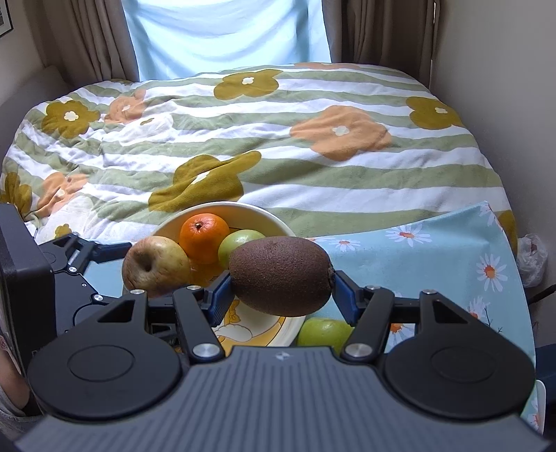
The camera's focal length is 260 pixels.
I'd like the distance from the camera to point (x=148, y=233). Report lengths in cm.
53.2 centimetres from the camera.
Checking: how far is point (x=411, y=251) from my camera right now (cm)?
About 27.7 centimetres.
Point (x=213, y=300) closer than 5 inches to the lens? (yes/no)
Yes
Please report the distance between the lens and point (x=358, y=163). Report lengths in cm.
Roughly 62.7 centimetres.
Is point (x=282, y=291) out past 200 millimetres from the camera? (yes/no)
No
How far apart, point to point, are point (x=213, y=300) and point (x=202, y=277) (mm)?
Just about 186 millimetres.
